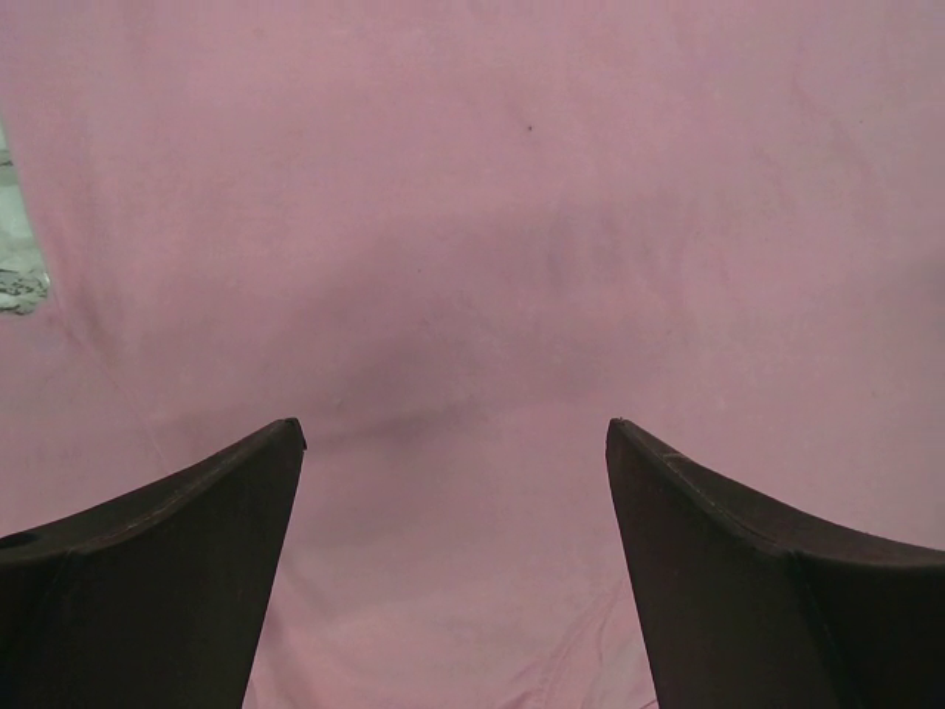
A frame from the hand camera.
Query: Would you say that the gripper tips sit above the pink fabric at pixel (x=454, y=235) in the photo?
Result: no
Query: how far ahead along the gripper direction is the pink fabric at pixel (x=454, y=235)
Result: 86 millimeters
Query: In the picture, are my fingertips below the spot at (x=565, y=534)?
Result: no
